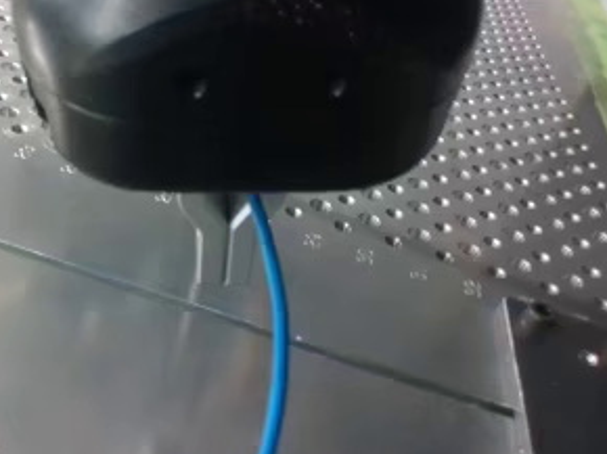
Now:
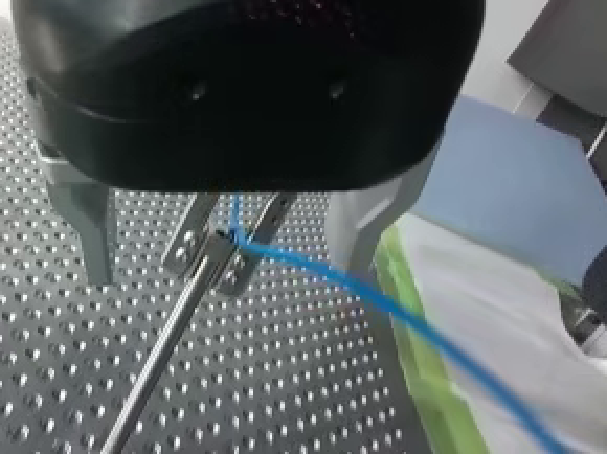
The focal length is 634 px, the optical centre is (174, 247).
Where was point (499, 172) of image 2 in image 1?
out of view
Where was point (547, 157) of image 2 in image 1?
out of view
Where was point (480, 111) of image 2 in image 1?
out of view
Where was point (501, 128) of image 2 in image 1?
out of view
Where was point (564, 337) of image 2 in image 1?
out of view
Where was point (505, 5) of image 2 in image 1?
out of view
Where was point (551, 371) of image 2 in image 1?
out of view
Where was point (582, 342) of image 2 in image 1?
out of view
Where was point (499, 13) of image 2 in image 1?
out of view
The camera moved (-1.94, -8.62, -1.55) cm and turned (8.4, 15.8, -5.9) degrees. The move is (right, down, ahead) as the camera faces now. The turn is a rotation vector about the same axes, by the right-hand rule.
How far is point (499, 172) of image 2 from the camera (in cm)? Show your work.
In image 1: out of view, so can't triangulate
Depth ≈ 107.1 cm
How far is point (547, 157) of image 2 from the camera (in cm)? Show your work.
In image 1: out of view, so can't triangulate
Depth ≈ 115.6 cm
